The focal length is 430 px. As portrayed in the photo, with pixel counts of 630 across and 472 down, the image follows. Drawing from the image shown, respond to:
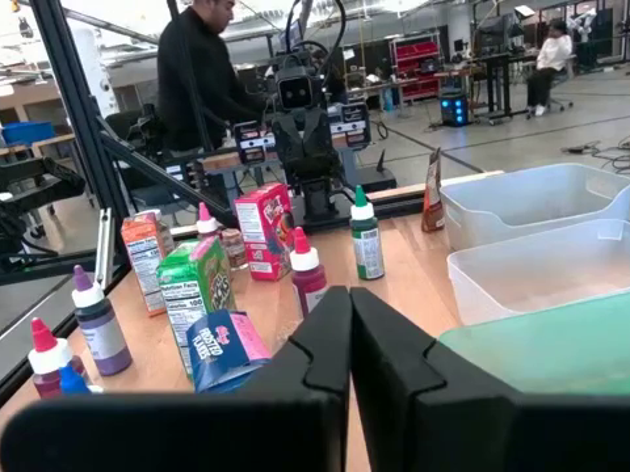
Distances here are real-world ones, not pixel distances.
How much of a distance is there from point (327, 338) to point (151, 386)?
401 millimetres

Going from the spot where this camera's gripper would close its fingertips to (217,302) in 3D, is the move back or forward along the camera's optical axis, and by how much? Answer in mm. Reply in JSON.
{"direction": "forward", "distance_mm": 296}

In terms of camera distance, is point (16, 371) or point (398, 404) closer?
point (398, 404)

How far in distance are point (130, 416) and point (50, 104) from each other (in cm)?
499.3

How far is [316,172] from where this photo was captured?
2.402 feet

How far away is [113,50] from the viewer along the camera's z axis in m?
4.205

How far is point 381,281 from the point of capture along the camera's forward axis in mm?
543

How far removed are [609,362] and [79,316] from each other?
1.558 feet

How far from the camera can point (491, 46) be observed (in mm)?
4662

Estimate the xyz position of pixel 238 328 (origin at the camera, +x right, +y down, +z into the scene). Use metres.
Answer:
(-0.043, 0.052, 0.240)

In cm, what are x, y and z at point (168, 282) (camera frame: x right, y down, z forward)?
(-12.9, 4.1, 37.4)

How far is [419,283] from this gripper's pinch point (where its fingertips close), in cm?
42.6

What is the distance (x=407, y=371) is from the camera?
0.065 metres

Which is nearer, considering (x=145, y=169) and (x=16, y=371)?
(x=16, y=371)

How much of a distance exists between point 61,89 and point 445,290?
2.204 ft

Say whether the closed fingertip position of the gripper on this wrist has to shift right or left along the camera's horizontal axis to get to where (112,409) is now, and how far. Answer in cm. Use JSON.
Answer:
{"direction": "left", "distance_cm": 2.6}

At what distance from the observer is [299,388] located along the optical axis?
0.059 metres

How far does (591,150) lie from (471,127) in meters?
1.512

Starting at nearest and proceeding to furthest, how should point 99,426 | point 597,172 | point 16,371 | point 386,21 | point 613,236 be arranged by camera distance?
point 99,426 < point 613,236 < point 16,371 < point 597,172 < point 386,21

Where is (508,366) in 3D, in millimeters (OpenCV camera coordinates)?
(145, 98, 320)

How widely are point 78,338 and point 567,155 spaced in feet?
12.430

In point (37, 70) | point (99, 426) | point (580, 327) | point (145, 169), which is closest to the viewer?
point (99, 426)

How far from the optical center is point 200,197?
2.452 ft

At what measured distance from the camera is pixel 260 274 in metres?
0.599

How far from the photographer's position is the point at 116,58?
4.220 m

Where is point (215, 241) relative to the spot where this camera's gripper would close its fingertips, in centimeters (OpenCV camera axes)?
(-10.8, -1.2, 31.2)

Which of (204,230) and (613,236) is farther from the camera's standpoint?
(204,230)
